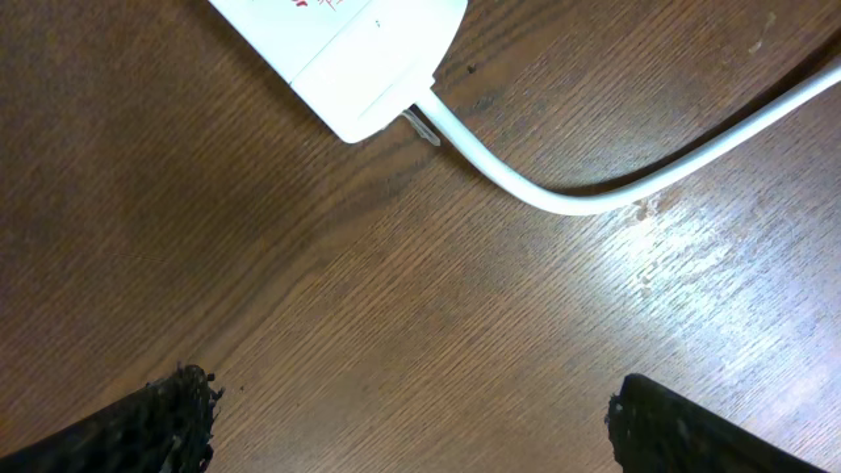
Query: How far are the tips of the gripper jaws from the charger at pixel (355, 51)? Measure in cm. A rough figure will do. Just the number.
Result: 11
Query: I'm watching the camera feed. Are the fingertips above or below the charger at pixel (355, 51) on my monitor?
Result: below
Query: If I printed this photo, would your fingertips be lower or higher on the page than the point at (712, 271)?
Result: lower
